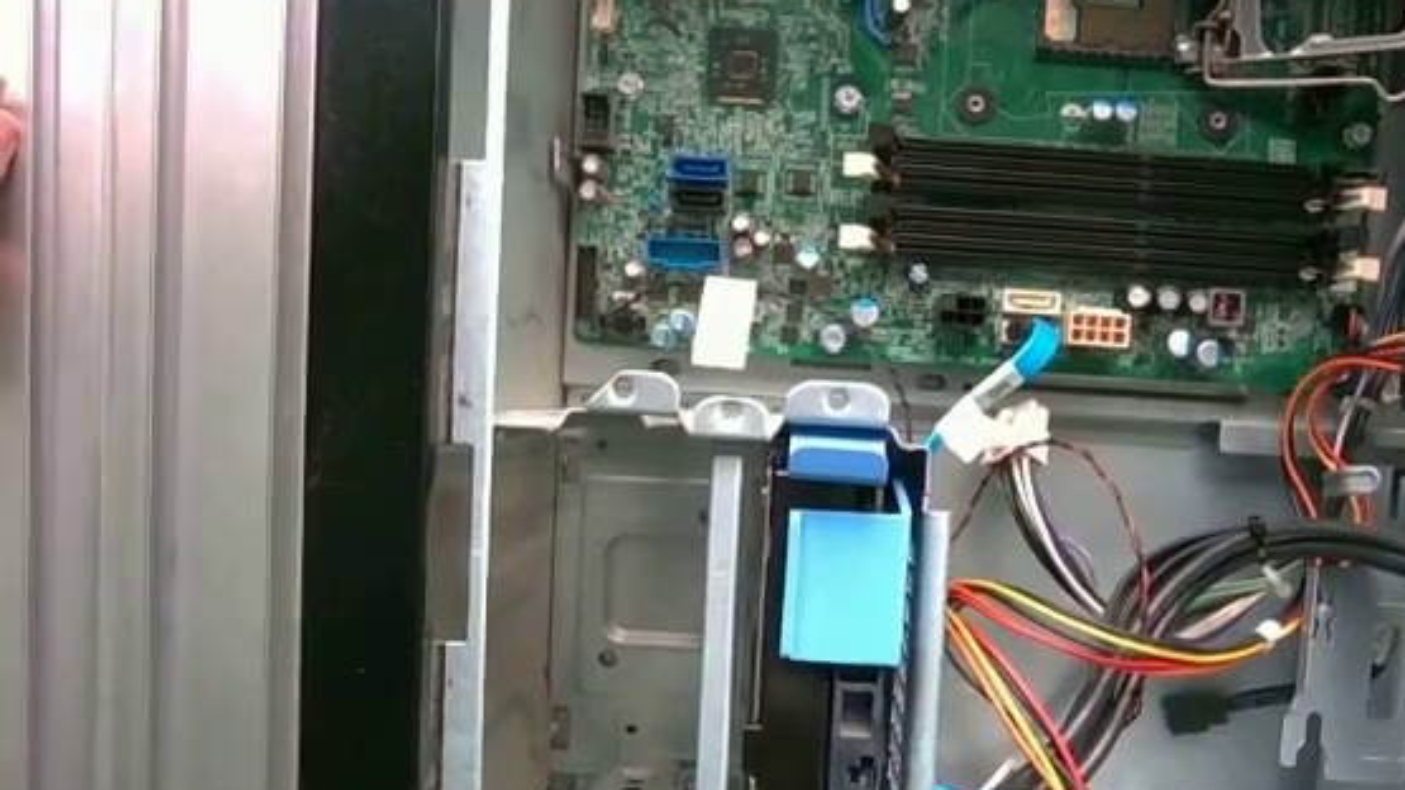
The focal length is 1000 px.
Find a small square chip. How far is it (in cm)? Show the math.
Pixel: (740, 51)
Edges: (743, 29), (743, 105)
Span in the image = 105 - 29 = 76 px
Real span ≈ 2.3 cm
Depth = focal length · real span / span in the image = 1000 · 2.3 / 76 = 30.3 cm
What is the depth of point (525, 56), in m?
0.251
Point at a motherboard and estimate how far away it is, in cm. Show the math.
Pixel: (915, 89)
Edges: (578, 119), (1378, 119)
Span in the image = 1378 - 578 = 800 px
Real span ≈ 24.5 cm
Depth = focal length · real span / span in the image = 1000 · 24.5 / 800 = 30.6 cm
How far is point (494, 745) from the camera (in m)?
0.248
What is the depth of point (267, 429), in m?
0.327
